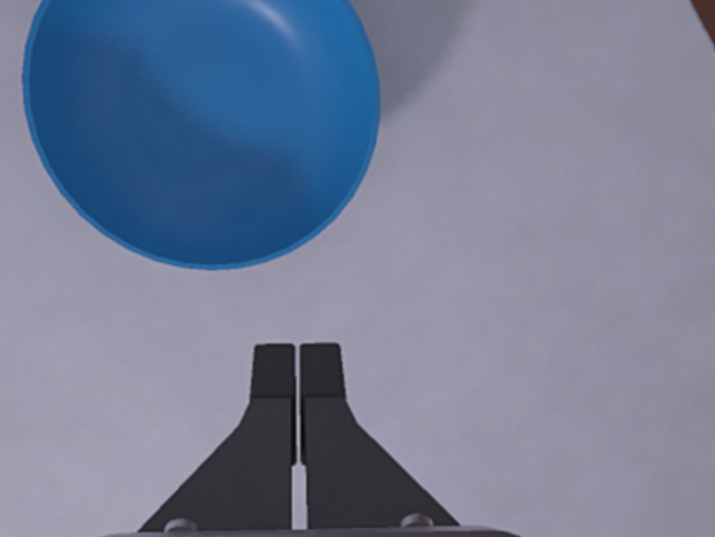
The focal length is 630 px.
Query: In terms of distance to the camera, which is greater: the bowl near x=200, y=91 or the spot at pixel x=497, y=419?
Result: The spot at pixel x=497, y=419.
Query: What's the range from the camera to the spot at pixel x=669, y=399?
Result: 0.413 m.
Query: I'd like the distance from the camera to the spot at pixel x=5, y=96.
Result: 0.298 m.
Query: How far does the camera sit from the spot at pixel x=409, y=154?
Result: 0.328 m.
